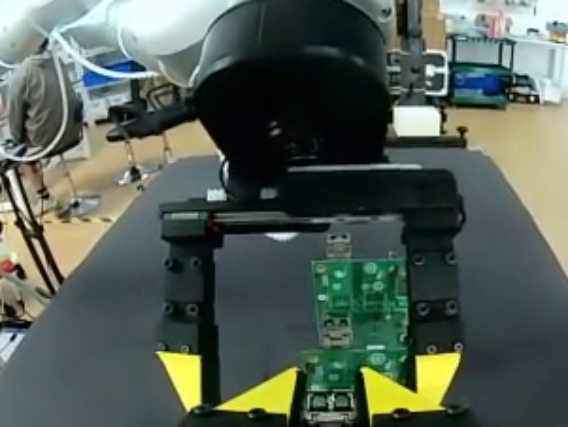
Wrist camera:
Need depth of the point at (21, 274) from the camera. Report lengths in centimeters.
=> 193.7 cm
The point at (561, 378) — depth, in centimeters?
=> 28.0 cm
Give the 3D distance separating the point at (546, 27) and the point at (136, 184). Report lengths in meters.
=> 4.420 m
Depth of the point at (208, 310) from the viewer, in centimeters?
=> 17.5 cm
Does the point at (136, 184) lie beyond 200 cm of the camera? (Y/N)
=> Y
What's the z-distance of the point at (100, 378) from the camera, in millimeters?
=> 368 mm
